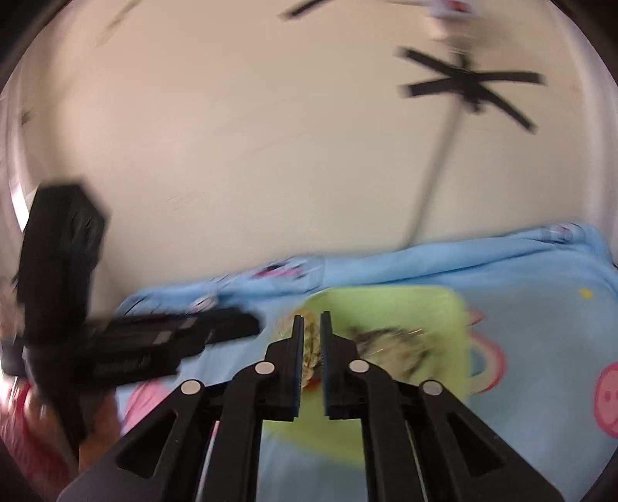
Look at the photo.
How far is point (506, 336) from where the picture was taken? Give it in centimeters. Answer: 17
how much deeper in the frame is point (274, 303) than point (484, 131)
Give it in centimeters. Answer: 15
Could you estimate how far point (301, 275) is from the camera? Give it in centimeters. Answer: 35
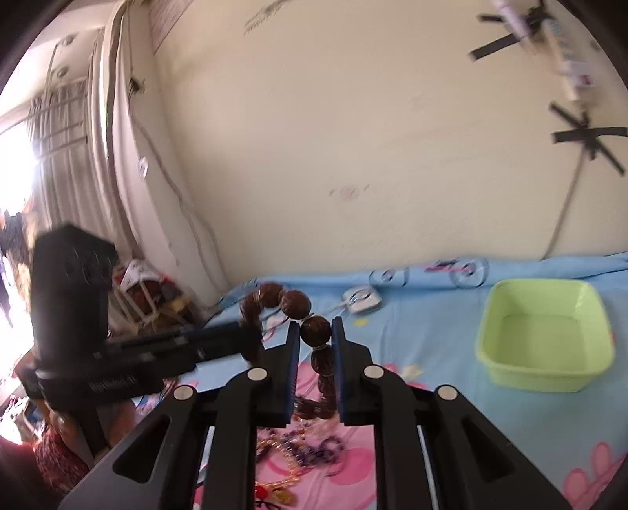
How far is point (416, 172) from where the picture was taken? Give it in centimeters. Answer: 36
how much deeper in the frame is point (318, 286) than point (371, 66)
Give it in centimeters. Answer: 26
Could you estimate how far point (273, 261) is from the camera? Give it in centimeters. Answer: 64
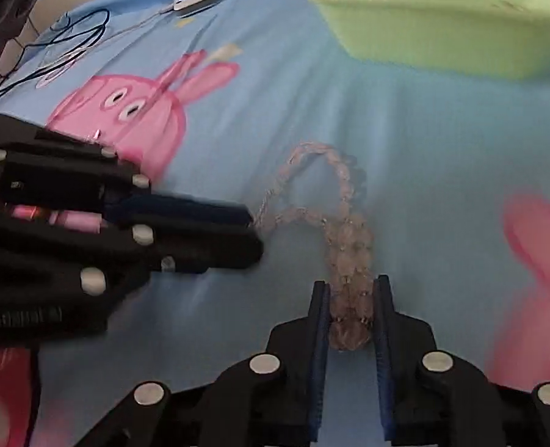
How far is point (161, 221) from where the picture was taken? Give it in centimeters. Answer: 12
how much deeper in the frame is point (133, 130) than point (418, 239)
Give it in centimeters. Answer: 11
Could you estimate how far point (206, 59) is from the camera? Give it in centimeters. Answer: 28
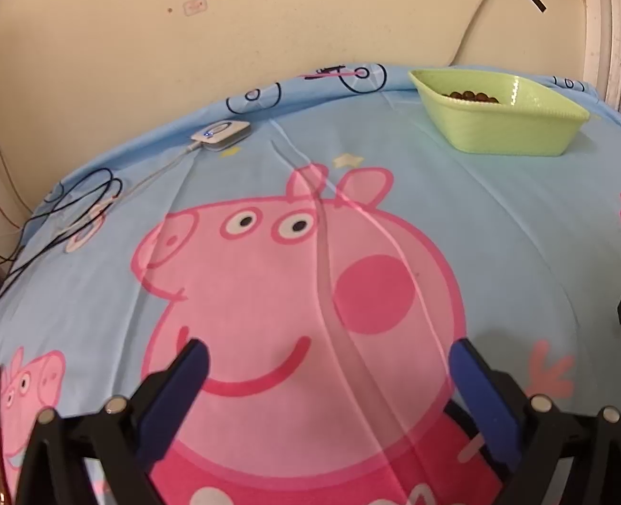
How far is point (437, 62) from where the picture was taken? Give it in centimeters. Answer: 37
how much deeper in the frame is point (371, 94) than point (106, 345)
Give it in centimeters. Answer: 21
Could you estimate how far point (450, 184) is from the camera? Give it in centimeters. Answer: 19
